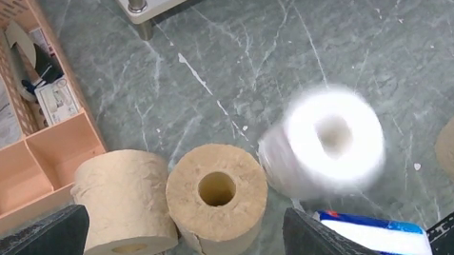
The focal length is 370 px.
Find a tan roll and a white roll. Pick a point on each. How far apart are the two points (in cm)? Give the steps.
Tan roll: pixel (217, 186), depth ≈ 43.2 cm
White roll: pixel (324, 150), depth ≈ 38.7 cm
Difference in the image plane ≈ 11.5 cm
Depth difference = 43.2 - 38.7 = 4.5 cm
Distance = √(difference in the image plane² + depth difference²) = √(11.5² + 4.5²) = 12.3 cm
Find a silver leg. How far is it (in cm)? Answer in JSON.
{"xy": [144, 29], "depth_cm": 60.9}
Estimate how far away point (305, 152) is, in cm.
38.4
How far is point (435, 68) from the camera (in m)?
0.571
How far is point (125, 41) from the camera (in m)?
0.631
